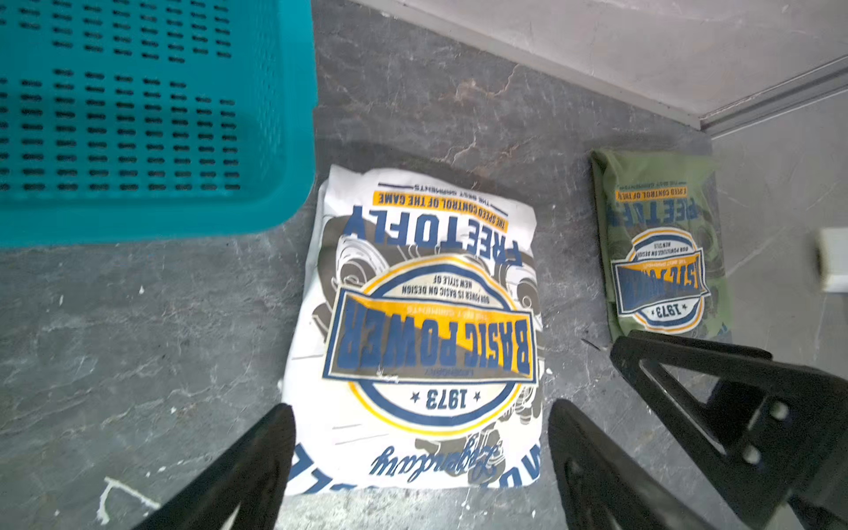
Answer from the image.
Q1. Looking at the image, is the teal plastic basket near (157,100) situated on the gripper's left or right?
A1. My answer: left.

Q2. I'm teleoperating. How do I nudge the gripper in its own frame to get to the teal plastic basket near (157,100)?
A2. Shift 192 mm to the left, 86 mm up and 182 mm forward.

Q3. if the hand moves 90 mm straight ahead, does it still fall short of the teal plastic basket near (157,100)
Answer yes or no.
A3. yes

